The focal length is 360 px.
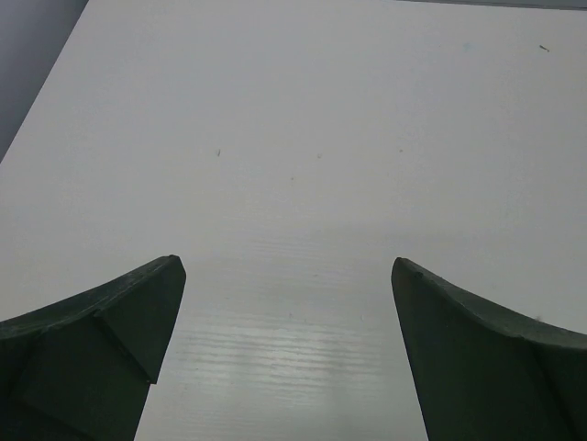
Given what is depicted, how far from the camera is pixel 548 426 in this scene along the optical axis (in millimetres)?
61

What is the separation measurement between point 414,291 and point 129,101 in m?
0.349

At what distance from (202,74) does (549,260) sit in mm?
367

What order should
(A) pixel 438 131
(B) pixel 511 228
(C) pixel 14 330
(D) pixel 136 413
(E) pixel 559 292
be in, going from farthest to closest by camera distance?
(A) pixel 438 131, (B) pixel 511 228, (E) pixel 559 292, (D) pixel 136 413, (C) pixel 14 330

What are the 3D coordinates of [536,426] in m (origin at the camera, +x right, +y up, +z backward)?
(0.043, -0.036, -0.063)

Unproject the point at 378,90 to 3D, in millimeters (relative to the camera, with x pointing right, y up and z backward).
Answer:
(83, 136, -366)

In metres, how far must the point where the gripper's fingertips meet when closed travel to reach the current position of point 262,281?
0.132

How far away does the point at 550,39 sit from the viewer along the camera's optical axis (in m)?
0.398

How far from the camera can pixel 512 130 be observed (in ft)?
1.123

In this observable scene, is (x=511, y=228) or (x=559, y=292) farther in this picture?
(x=511, y=228)

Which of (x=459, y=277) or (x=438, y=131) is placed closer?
(x=459, y=277)

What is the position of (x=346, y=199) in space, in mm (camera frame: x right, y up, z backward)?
(42, 21, -309)

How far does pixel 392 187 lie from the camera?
0.314 metres

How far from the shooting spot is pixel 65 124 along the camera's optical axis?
34.8cm

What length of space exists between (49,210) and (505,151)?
1.351ft

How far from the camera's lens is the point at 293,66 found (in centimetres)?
38.1

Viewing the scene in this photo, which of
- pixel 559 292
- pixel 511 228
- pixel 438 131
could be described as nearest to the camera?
pixel 559 292

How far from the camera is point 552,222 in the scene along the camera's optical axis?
29.8 centimetres

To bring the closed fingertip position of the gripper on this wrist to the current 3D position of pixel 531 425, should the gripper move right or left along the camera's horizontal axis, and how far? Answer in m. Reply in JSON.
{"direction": "right", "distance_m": 0.047}

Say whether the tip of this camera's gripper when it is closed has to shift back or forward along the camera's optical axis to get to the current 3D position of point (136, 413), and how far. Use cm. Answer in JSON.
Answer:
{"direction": "back", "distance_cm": 4.0}

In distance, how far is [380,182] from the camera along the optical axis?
0.316m

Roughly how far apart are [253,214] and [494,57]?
0.317 metres

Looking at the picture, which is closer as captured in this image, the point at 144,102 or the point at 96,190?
the point at 96,190

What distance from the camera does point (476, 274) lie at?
279mm

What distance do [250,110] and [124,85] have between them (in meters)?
0.139

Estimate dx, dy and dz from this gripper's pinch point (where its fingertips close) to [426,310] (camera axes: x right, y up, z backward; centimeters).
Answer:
(4.4, -1.0, 4.0)

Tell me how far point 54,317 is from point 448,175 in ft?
1.019
